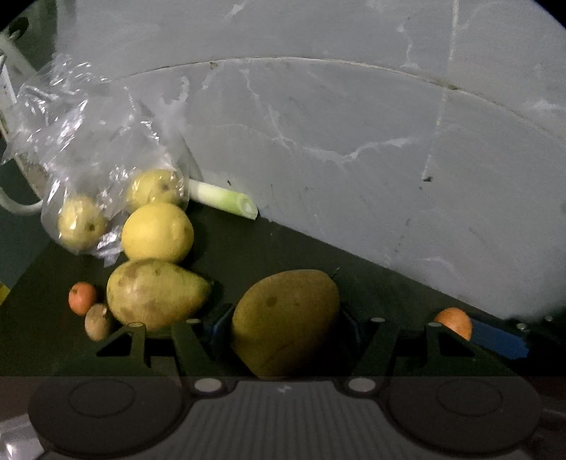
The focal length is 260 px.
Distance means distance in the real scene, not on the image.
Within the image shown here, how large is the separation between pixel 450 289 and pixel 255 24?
21.8cm

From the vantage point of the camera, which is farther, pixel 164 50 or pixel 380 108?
pixel 164 50

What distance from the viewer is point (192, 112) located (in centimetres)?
18.3

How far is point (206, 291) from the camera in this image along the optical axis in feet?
0.514

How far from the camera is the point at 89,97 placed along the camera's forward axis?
0.141 metres

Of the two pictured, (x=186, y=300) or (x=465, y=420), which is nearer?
(x=465, y=420)

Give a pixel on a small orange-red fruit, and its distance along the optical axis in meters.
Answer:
(82, 297), 0.164 meters

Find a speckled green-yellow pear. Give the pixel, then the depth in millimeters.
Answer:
[156,293], 135 millimeters

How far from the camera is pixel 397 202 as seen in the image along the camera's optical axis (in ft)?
0.483

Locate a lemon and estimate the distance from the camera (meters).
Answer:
(157,232), 0.161 meters

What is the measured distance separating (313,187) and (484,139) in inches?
4.55

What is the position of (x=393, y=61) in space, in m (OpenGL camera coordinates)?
(0.049, 0.083, -0.089)

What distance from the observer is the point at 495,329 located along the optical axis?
13.1cm

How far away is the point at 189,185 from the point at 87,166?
9.9cm

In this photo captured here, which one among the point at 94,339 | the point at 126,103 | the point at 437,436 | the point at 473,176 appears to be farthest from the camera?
the point at 126,103

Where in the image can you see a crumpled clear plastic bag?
[88,134]

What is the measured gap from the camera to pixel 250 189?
0.716ft

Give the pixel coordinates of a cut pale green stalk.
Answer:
(226, 198)

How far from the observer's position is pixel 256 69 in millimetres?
129

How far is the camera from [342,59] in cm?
10.1

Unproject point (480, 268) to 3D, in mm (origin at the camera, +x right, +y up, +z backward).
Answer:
(130, -15, -139)

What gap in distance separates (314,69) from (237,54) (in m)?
0.052
